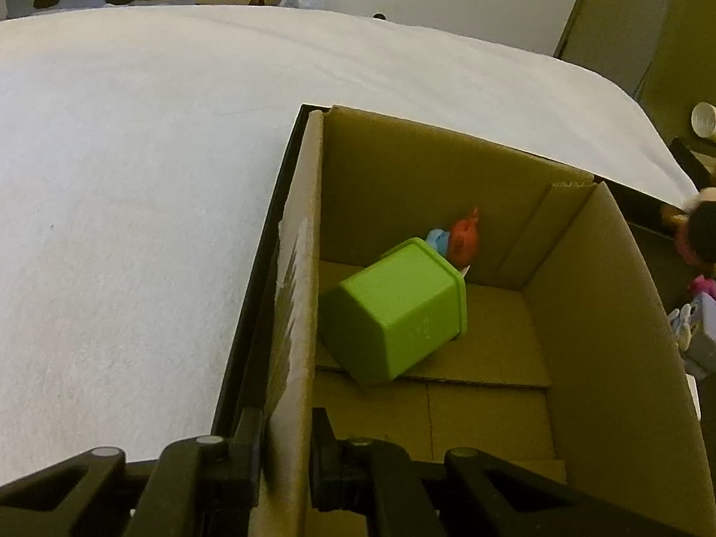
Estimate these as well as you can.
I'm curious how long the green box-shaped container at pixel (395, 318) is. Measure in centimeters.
7 centimeters.

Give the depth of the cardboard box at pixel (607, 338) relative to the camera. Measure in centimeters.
19 centimeters.

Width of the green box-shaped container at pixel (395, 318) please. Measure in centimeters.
5 centimeters.

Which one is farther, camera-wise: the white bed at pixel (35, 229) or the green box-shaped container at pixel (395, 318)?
The white bed.

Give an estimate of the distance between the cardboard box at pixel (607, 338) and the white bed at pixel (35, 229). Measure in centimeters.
33 centimeters.

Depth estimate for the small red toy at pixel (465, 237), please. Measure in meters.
0.22 meters.

